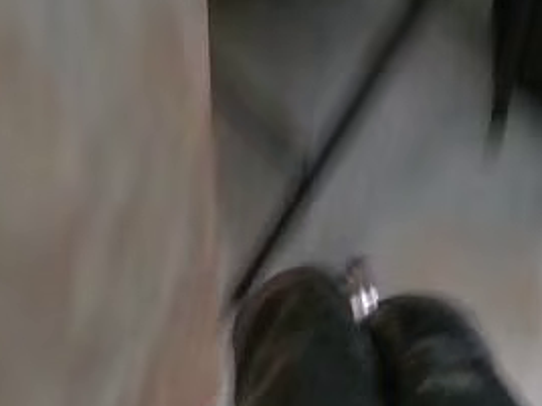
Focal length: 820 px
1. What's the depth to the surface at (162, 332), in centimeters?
approximately 38 centimeters
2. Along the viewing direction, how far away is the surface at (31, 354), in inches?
approximately 12 inches
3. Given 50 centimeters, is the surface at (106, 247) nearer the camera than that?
yes
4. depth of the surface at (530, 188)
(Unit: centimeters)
approximately 90 centimeters
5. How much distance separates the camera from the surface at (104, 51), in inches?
approximately 10 inches
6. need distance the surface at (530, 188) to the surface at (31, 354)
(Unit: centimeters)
approximately 71 centimeters
